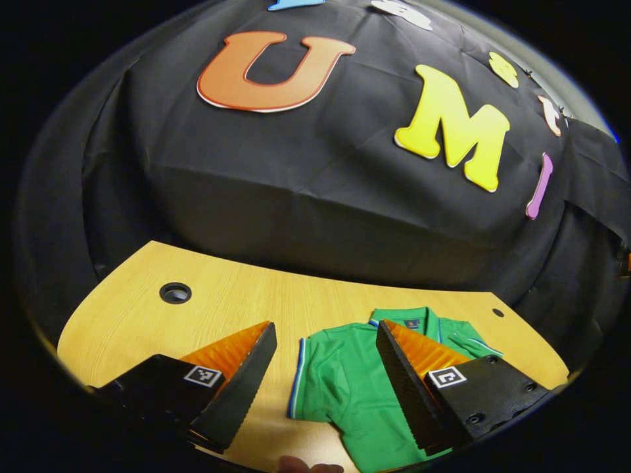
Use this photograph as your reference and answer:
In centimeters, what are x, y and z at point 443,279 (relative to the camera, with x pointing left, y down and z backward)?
(-34.8, 13.4, -48.8)

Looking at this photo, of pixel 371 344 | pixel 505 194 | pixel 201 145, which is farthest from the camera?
pixel 505 194

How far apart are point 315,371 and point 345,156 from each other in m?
0.38

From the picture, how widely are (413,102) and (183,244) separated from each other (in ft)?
1.96

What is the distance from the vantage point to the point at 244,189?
0.35 meters

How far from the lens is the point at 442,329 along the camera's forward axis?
319 millimetres

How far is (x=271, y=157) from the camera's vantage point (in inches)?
13.40

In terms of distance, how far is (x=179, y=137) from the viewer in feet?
0.98

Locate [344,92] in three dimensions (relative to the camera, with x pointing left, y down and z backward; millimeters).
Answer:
(-48, -315, -311)

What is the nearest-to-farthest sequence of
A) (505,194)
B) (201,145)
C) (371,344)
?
(371,344), (201,145), (505,194)

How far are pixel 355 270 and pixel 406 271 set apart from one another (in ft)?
0.43

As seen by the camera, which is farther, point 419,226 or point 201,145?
point 419,226

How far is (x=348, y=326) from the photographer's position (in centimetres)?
29.6

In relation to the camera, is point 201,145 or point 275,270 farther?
point 275,270

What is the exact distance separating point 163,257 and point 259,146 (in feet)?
1.00

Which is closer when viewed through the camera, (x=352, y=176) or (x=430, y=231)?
(x=352, y=176)

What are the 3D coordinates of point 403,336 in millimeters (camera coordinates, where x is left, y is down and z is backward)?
(-54, 71, -109)

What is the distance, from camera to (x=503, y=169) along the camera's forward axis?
375 mm

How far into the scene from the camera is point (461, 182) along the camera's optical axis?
38.2 centimetres

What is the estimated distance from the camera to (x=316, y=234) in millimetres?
401

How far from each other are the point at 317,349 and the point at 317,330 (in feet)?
0.15

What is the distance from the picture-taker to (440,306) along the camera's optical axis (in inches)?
16.05

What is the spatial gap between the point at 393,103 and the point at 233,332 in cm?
52.8
